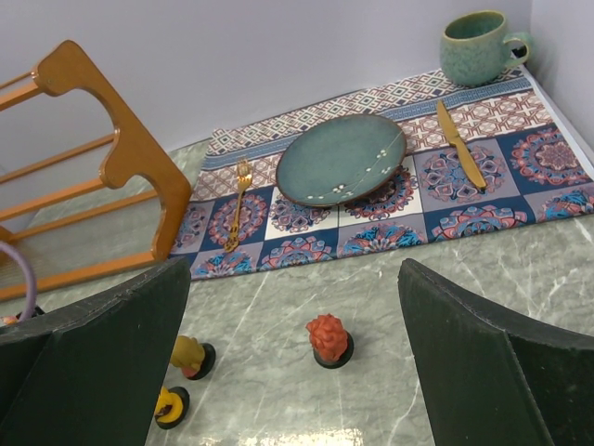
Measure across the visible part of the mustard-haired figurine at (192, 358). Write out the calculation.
True size ≈ 4.8 cm
Edges: (186, 377), (198, 341)
Size in pixels = √((198 - 186)² + (377 - 341)²) = 38 px
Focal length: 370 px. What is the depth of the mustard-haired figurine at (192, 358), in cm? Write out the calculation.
Depth = focal length × true size / size in pixels = 370 × 4.8 / 38 = 46.7 cm
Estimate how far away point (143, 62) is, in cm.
72.1
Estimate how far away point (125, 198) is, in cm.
72.9
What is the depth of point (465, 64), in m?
0.576
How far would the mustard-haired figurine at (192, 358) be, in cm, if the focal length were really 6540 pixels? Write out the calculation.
Depth = focal length × true size / size in pixels = 6540 × 4.8 / 38 = 826.1 cm
